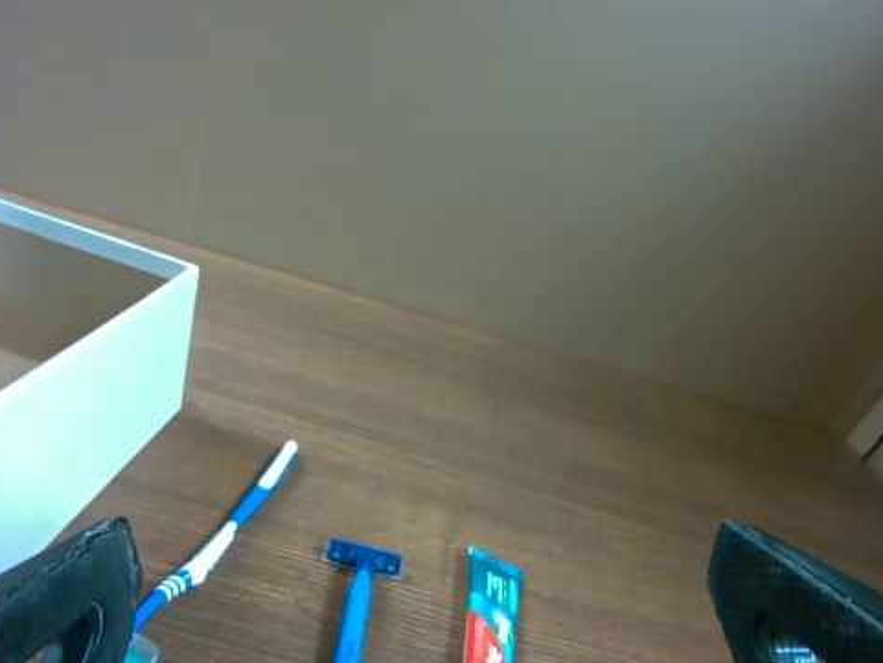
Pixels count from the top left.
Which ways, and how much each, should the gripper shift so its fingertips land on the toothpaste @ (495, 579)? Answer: Right 3.0 cm, down 18.8 cm, forward 16.8 cm
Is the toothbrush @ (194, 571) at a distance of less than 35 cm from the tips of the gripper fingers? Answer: Yes
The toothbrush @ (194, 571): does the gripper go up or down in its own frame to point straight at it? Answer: Down
